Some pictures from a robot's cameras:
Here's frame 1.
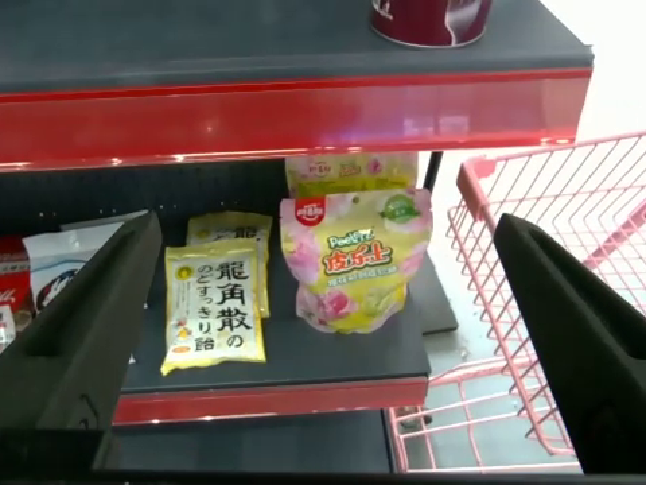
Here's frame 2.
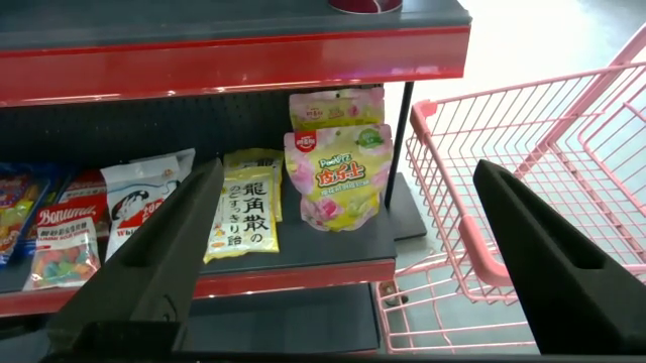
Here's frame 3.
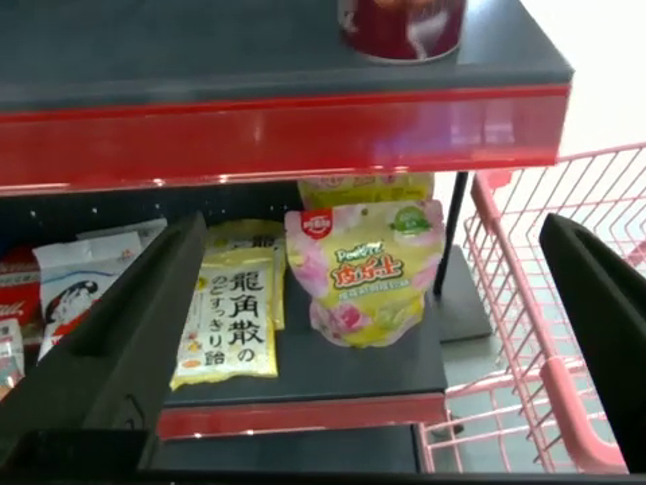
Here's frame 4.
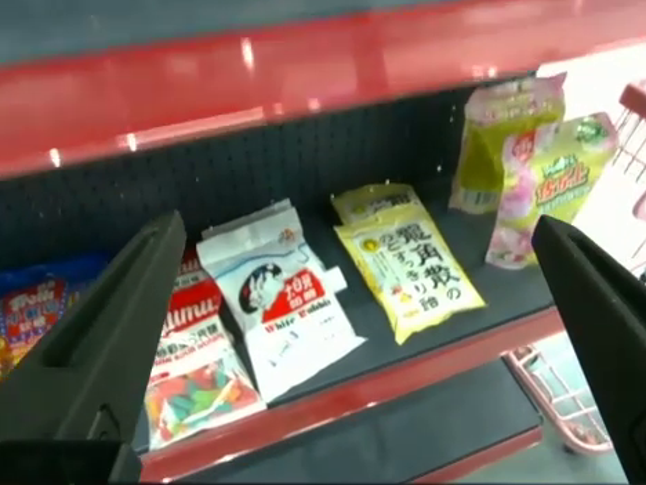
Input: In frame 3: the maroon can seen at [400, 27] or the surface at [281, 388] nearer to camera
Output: The maroon can seen at [400, 27]
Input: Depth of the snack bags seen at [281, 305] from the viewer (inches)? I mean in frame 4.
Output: 21.5 inches
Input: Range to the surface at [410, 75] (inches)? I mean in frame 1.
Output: 9.0 inches
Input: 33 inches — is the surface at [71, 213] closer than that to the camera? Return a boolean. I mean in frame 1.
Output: True
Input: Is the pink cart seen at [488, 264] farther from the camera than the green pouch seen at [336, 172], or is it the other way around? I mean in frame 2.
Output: The green pouch
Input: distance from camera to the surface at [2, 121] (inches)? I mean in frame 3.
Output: 8.3 inches
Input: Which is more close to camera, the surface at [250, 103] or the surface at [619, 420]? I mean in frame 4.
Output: The surface at [619, 420]
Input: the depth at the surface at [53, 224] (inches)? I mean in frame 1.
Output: 26.9 inches
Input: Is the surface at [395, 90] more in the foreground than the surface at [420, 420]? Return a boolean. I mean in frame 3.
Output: True
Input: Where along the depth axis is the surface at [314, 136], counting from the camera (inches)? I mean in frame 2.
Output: 20.3 inches
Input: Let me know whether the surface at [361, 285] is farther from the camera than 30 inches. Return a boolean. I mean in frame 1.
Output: False
